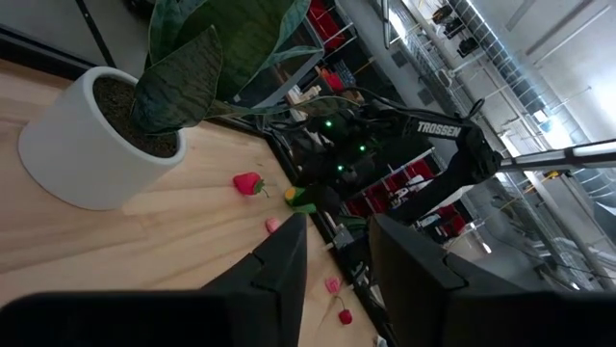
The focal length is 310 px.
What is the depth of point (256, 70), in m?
0.200
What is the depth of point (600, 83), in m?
2.781
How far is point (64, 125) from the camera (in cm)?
21.5
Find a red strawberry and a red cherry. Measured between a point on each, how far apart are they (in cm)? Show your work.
Red strawberry: at (248, 182), depth ≈ 50.9 cm
Red cherry: at (345, 317), depth ≈ 57.7 cm
Offset in the image plane ≈ 30.1 cm
Depth offset = 57.7 - 50.9 = 6.8 cm
Distance = √(offset in the image plane² + depth offset²) = √(30.1² + 6.8²) = 30.9 cm
